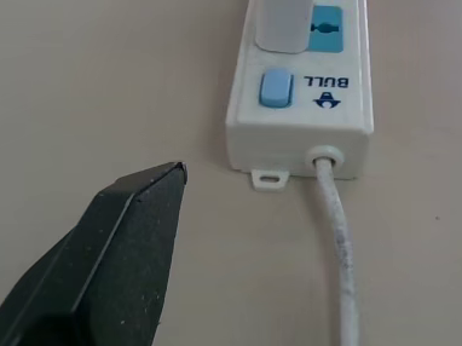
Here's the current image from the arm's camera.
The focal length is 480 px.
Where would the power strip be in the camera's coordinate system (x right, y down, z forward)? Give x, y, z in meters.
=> 0.002, -0.014, 0.189
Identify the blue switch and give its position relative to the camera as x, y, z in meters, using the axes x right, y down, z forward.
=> -0.008, -0.026, 0.194
